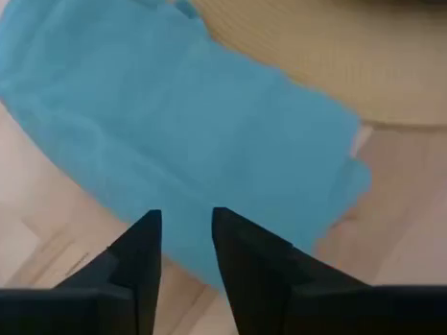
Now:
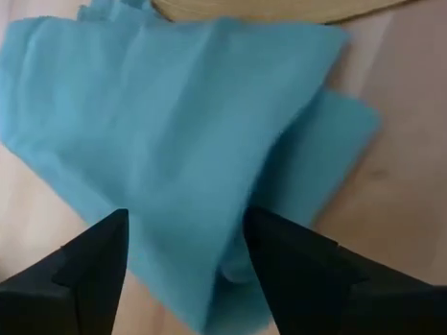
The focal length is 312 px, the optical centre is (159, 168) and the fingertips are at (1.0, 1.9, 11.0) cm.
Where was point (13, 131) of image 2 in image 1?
[7, 74]
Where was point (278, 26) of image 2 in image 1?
[321, 94]
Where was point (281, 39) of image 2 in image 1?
[323, 104]
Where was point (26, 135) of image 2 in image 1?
[27, 87]
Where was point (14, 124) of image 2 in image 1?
[12, 68]
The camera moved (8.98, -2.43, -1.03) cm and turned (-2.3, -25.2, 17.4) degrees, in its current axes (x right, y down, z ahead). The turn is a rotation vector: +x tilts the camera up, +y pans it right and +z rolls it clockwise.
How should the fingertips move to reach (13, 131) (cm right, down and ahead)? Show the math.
Match in image 1: (7, 74)
Lens distortion: small
Corrected for the turn = (7, 74) rotated by (2.3, 25.2, -17.4) degrees = (132, 97)
Shift in x = 132 - 13 = 119 px
Pixels from centre = 132 - 159 = -27 px
Depth = (focal length · move right - pixels from centre · move ahead) / shift = (312 · 8.98 - (-27) · (-1.03)) / 119 = (2801.76 - 27.81) / 119 = 2773.95 / 119 = 23.3 cm
Right of the camera = (x - centre x) · depth / focal length = (13 - 159) · 23.3 / 312 = -10.9 cm
Down from the camera = (y - centre y) · depth / focal length = (131 - 168) · 23.3 / 312 = -2.8 cm
From the fingertips = (right, down, depth) - fingertips = (-10.9, -2.8, 23.3) - (1.0, 1.9, 11.0) = (-11.9, -4.7, 12.3) cm
Would closing now pinch that exact spot? no
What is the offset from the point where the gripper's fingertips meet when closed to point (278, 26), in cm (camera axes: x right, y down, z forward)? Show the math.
Match in image 1: (321, 94)
Lens distortion: small
Corrected for the turn = (321, 94) rotated by (2.3, 25.2, -17.4) degrees = (516, -47)
Shift in x = 516 - 278 = 238 px
Pixels from centre = 516 - 159 = 357 px
Depth = (focal length · move right - pixels from centre · move ahead) / shift = (312 · 8.98 - 357 · (-1.03)) / 238 = (2801.76 - (-367.71)) / 238 = 3169.47 / 238 = 13.3 cm
Right of the camera = (x - centre x) · depth / focal length = (278 - 159) · 13.3 / 312 = 5.1 cm
Down from the camera = (y - centre y) · depth / focal length = (26 - 168) · 13.3 / 312 = -6.1 cm
From the fingertips = (right, down, depth) - fingertips = (5.1, -6.1, 13.3) - (1.0, 1.9, 11.0) = (4.1, -8.0, 2.3) cm
Would closing now pinch that exact spot? no
